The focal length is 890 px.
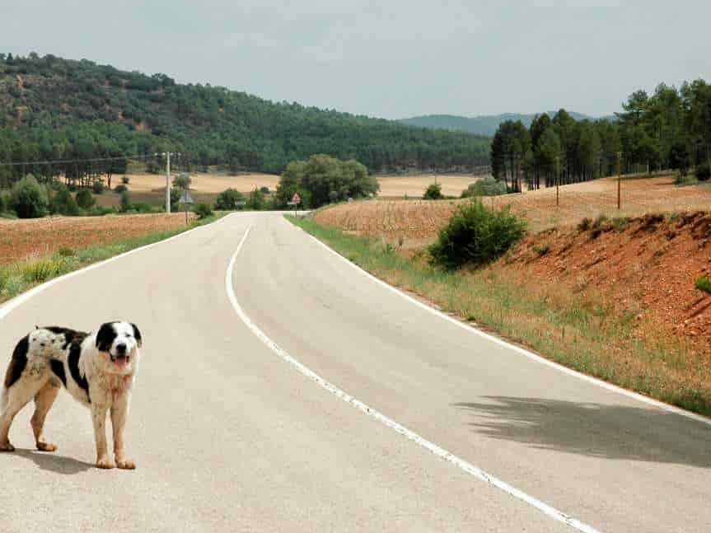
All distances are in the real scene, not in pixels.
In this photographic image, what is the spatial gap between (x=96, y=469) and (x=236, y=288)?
16533mm

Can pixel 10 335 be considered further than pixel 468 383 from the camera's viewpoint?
Yes

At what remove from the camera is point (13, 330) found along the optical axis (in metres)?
13.8

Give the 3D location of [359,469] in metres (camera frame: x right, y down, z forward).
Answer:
(0.03, 1.58, 6.97)

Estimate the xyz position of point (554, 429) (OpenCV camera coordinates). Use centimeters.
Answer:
(193, 158, 875)

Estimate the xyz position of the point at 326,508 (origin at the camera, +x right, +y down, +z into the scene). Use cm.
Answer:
(-19, 159, 590)

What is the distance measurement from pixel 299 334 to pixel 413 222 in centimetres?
5807

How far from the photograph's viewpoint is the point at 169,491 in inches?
241

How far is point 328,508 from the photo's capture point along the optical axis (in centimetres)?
591

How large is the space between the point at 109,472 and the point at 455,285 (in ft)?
66.5

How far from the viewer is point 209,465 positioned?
6.86 meters

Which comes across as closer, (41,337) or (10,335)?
(41,337)

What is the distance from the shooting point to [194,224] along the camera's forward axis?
249 ft

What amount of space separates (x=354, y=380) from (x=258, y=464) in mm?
4242

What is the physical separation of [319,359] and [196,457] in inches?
223

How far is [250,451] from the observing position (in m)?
7.38

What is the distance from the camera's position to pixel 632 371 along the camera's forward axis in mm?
12732

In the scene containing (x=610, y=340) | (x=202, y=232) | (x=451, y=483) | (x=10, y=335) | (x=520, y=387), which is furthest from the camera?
(x=202, y=232)

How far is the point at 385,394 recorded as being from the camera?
1031 cm

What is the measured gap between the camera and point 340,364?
12.4 m

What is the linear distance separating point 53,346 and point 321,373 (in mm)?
5138

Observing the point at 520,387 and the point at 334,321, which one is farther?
the point at 334,321

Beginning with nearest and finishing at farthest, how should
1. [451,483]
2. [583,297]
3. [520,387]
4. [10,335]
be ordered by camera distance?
[451,483] → [520,387] → [10,335] → [583,297]
